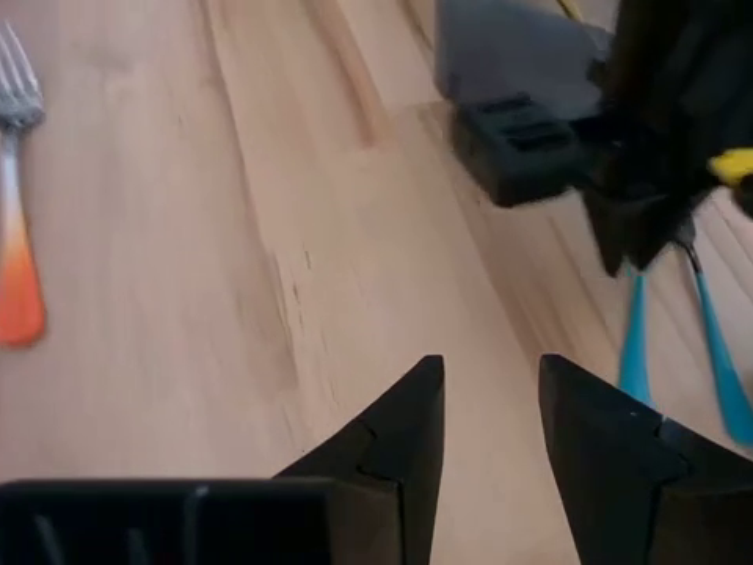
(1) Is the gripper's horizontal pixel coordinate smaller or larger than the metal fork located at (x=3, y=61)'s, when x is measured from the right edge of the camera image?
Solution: Smaller.
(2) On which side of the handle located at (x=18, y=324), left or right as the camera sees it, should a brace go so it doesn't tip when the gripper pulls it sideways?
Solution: Right.
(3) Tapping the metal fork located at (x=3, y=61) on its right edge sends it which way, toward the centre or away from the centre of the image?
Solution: Away from the centre.
